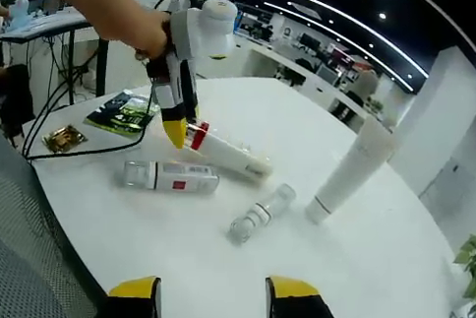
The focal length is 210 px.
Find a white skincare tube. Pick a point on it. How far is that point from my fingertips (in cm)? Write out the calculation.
Where the fingertips would meet: pixel (231, 273), depth ≈ 12.8 cm
White skincare tube: pixel (218, 152), depth ≈ 30.4 cm
Ahead = object depth - fingertip depth = 30.4 - 12.8 = 17.6 cm
Right of the fingertips ≈ -0.4 cm
Down from the fingertips ≈ -10.9 cm
Distance = √(ahead² + right² + down²) = √(17.6² + (-0.4)² + (-10.9)²) = 20.7 cm
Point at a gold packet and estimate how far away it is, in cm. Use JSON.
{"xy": [66, 138], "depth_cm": 26.2}
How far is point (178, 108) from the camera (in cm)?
24.0
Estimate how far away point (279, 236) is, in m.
0.266
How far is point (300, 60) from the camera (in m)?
2.922
